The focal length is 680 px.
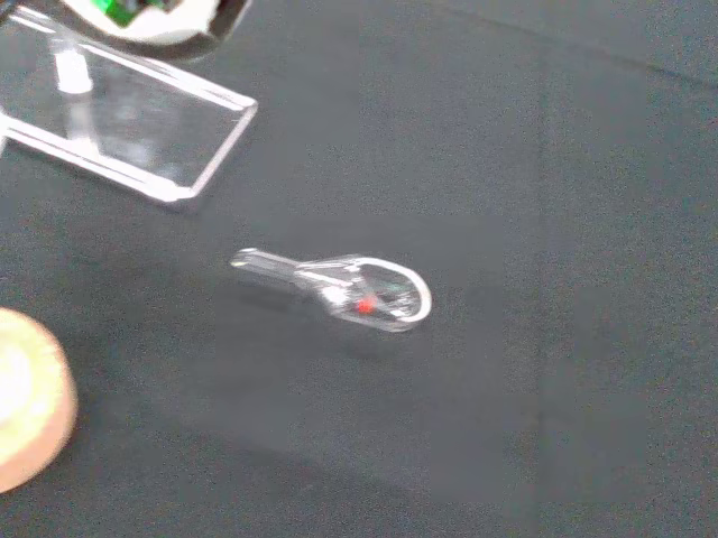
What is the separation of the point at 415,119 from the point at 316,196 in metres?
0.109

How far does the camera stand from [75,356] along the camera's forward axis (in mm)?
333

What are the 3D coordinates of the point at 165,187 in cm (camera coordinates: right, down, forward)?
(-11.5, -4.8, 40.3)

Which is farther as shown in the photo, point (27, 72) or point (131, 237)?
point (27, 72)

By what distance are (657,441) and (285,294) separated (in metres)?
0.217

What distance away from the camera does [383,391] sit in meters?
0.356

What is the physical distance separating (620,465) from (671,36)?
1.420 feet

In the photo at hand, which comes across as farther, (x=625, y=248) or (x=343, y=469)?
(x=625, y=248)

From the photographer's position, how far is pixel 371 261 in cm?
37.6

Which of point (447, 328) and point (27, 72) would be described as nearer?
point (447, 328)

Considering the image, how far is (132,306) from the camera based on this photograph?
13.94 inches

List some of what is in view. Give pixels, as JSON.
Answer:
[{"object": "small clear scoop", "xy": [349, 290]}]

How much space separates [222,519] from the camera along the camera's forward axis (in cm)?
30.4

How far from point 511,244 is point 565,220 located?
5.1 cm

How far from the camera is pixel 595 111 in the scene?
53.4 cm

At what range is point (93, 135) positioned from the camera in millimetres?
414

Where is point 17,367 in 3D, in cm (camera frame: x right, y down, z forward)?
(-14.7, 4.2, 29.6)

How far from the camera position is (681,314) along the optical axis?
431mm
